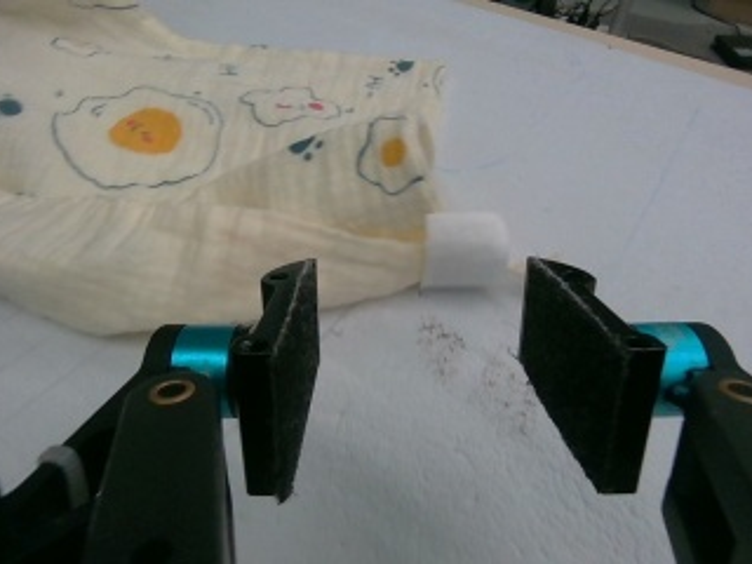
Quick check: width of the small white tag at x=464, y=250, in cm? 3.1 cm
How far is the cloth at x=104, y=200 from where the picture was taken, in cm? 20.0 cm
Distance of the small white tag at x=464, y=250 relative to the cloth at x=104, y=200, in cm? 14.1 cm
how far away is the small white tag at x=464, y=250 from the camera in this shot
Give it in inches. 7.4 in
